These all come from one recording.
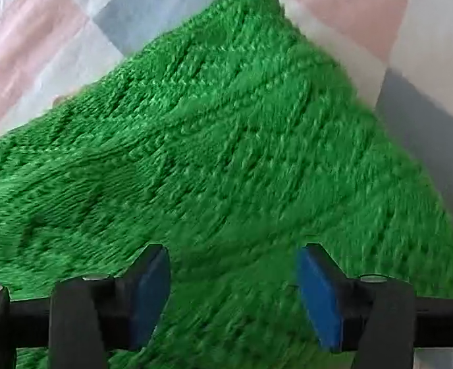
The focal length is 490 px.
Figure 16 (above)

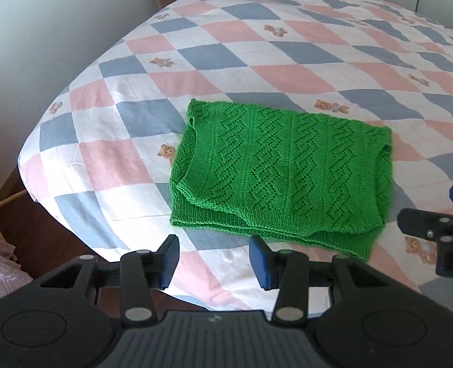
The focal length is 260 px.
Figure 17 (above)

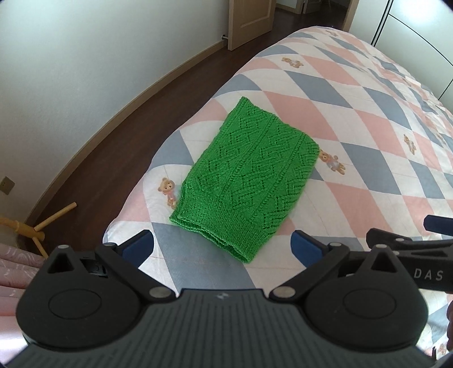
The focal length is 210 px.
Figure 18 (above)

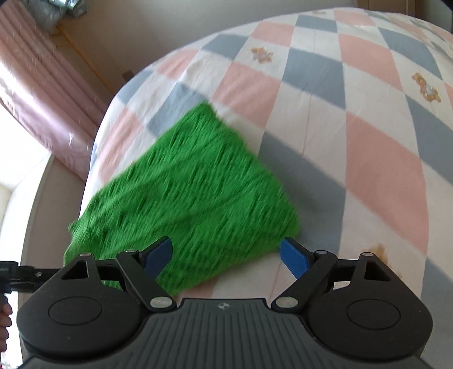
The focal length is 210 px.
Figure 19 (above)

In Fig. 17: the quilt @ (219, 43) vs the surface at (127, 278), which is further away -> quilt @ (219, 43)
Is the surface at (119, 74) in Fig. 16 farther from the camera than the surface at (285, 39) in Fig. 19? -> no
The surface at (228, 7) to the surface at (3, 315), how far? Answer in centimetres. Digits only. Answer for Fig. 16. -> 22.8
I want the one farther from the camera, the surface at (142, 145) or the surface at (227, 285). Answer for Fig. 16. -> surface at (142, 145)
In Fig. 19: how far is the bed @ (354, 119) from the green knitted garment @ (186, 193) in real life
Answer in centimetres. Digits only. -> 25.9
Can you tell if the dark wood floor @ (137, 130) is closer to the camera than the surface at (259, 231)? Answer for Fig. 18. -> no
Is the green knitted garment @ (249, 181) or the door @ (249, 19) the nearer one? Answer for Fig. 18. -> green knitted garment
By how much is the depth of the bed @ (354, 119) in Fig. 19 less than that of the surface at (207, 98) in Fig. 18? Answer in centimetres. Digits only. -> 102.8
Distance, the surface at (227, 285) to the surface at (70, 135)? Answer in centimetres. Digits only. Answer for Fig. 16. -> 12.4
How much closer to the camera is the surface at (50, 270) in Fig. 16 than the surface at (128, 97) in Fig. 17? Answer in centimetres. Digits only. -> 36.4
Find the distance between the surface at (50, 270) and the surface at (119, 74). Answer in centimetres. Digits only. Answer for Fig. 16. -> 11.7
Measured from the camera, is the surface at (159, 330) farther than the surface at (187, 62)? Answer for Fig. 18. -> no
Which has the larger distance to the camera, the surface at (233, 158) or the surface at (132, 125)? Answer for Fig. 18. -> surface at (132, 125)
